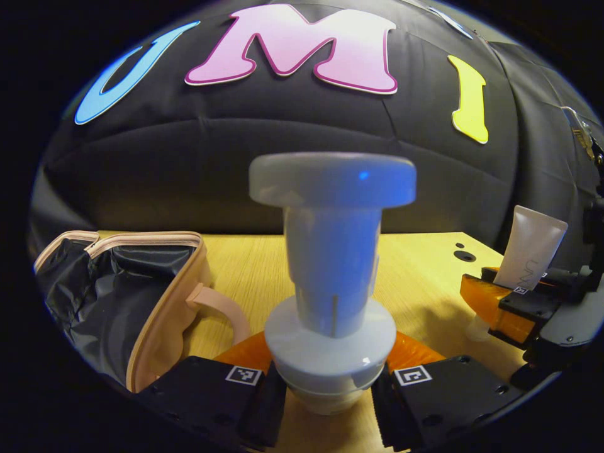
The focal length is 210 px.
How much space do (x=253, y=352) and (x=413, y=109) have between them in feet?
1.422

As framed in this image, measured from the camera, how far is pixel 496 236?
42.2 cm

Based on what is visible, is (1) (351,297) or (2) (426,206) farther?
(2) (426,206)

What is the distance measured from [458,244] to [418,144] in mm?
278

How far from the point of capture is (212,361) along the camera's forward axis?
0.070 m

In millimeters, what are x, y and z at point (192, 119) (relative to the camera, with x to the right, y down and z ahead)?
(-183, -193, 247)

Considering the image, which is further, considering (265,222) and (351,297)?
(265,222)

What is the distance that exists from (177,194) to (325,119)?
29.2 cm

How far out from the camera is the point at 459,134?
11.32 inches

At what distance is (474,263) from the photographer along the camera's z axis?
29.0 cm

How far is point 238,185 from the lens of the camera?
1.050ft

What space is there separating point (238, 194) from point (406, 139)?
0.315 metres

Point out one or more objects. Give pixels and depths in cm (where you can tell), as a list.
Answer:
- open suitcase (135, 302)
- white pump bottle (331, 270): 5.6 cm

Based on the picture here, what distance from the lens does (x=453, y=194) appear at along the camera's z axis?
0.353 m

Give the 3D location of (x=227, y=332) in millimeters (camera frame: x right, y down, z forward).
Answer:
(-83, 124, 174)

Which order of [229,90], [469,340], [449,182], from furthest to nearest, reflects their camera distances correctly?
[449,182] → [229,90] → [469,340]

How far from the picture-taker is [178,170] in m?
0.291

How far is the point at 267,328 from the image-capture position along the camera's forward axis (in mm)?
80
